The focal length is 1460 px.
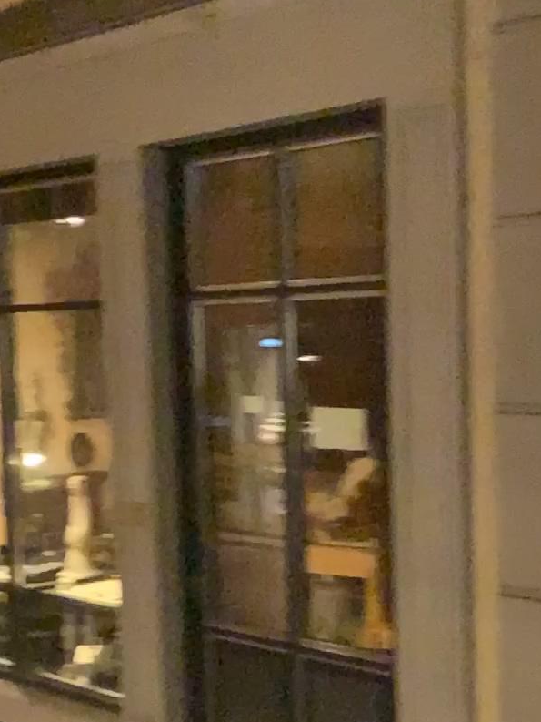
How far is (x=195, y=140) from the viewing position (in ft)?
15.2

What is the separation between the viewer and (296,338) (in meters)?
4.46

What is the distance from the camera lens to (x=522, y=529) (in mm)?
3791

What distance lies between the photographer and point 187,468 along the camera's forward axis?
4.83 metres

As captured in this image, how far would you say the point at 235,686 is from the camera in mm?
4728

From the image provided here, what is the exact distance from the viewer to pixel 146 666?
4.89 meters

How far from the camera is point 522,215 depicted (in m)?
3.75

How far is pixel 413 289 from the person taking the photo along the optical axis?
3968 mm
